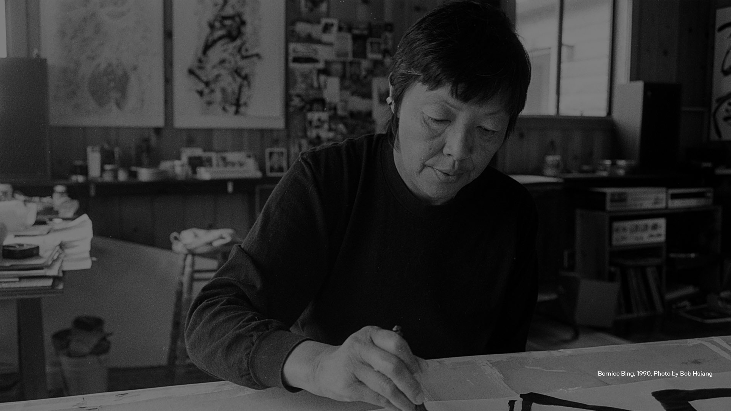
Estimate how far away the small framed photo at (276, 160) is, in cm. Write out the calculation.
Opposite edges: (276, 147), (276, 176)
Actual span ≈ 16.1 cm
Span in the image = 176 - 147 = 29 px
Focal length ≈ 640 px
Depth = focal length · actual span / span in the image = 640 · 16.1 / 29 = 355.3 cm
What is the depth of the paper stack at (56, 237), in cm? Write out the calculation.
Opposite edges: (5, 242), (91, 242)
Actual span ≈ 26.9 cm
Span in the image = 91 - 5 = 86 px
Depth = focal length · actual span / span in the image = 640 · 26.9 / 86 = 200.2 cm
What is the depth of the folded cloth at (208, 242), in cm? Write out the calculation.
Opposite edges: (170, 243), (236, 236)
Actual span ≈ 30.3 cm
Span in the image = √((236 - 170)² + (243 - 236)²) = 66 px
Depth = focal length · actual span / span in the image = 640 · 30.3 / 66 = 293.8 cm
